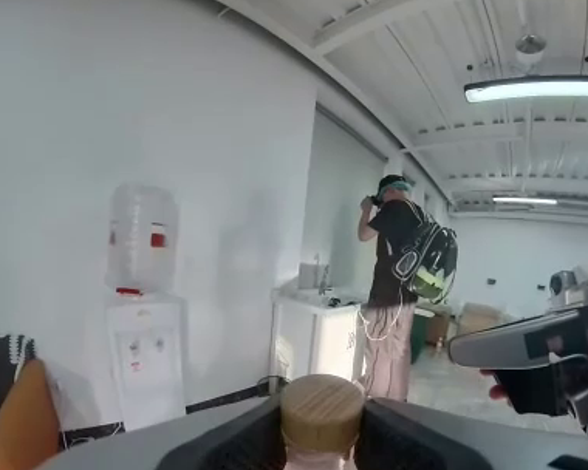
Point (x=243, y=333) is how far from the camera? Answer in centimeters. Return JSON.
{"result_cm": 146.3}

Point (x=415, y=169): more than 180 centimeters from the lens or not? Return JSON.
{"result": true}

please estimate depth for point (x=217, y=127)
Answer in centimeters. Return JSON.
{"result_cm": 139.4}

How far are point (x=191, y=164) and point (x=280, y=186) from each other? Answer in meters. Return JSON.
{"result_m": 0.641}

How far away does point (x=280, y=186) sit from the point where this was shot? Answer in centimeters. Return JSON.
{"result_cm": 170.8}

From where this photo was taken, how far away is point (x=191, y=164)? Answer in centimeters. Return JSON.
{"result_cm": 129.1}

